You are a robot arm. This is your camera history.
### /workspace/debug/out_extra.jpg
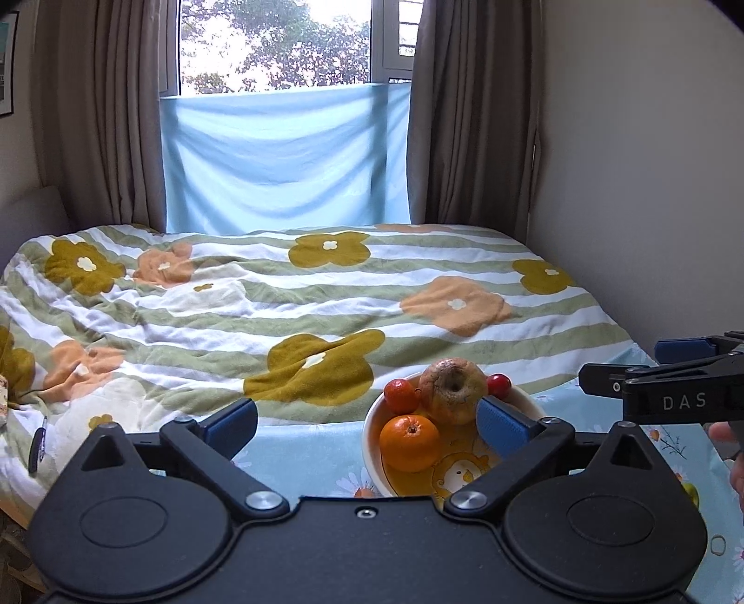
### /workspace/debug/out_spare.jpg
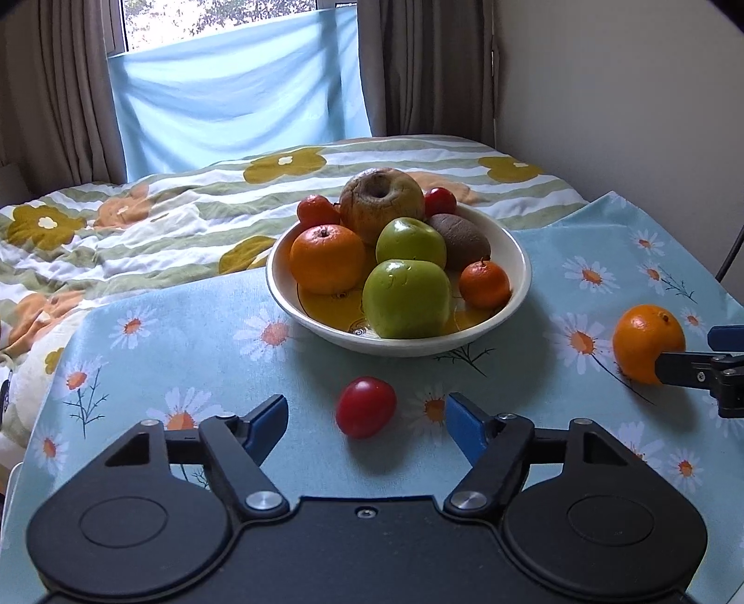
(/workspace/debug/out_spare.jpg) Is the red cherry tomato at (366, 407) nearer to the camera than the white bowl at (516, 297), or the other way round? The red cherry tomato.
